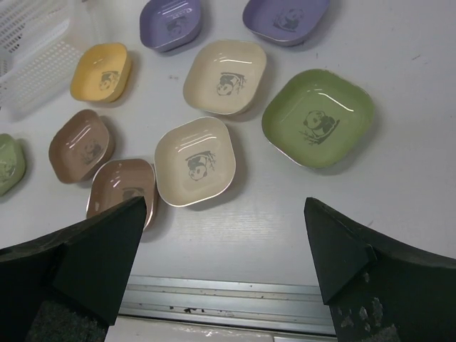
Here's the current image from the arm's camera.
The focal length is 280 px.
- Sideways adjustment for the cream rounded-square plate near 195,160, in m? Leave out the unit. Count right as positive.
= -0.065
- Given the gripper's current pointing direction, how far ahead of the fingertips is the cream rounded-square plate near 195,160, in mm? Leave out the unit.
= 251
